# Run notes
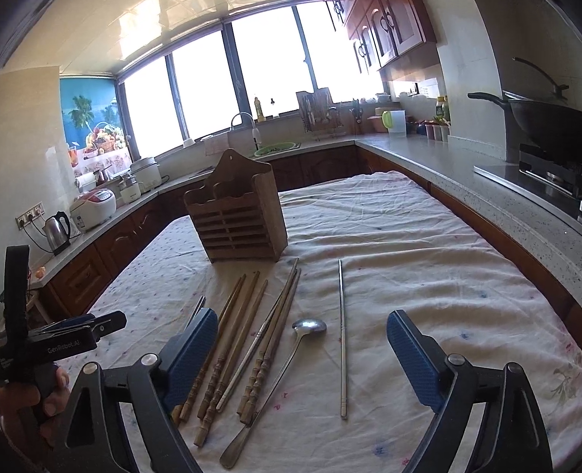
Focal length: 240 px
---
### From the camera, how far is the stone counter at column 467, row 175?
0.393 meters

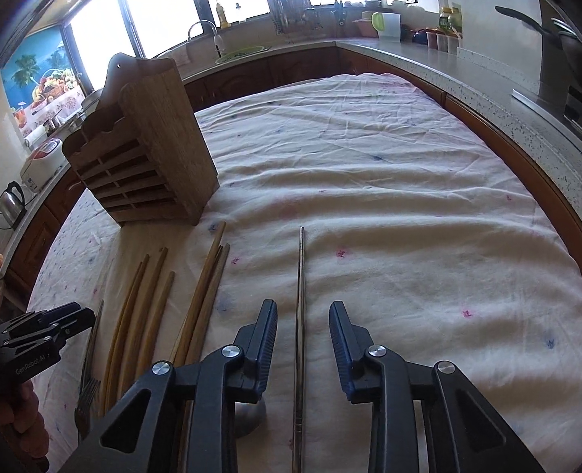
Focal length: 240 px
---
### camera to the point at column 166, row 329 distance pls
0.142 meters

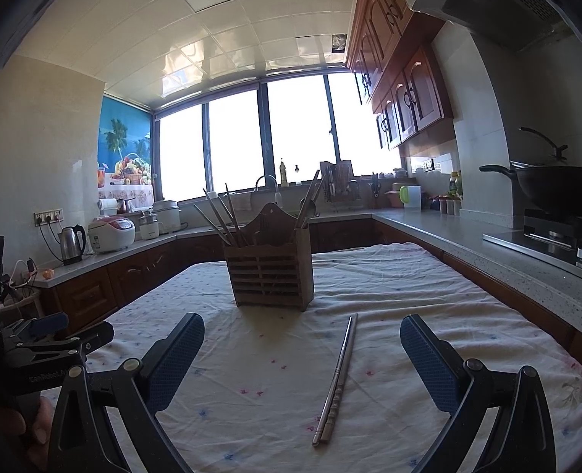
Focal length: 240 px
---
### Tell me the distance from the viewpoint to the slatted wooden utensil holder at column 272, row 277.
0.398 meters

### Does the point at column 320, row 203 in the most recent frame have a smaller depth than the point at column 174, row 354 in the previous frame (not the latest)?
No

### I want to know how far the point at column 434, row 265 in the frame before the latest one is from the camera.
0.129 meters

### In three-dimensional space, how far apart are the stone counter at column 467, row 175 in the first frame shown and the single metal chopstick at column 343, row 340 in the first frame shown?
0.447 meters

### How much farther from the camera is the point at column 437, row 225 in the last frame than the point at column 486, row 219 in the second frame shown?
0.595 meters

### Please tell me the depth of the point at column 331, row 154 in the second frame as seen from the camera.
0.227 meters

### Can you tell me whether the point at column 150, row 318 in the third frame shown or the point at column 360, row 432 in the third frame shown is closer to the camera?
The point at column 360, row 432 in the third frame shown

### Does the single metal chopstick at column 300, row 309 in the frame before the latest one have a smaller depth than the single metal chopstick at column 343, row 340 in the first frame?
Yes

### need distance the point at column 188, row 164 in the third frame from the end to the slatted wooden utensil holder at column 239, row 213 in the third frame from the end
1.969 meters

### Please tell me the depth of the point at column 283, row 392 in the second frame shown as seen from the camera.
0.104 meters

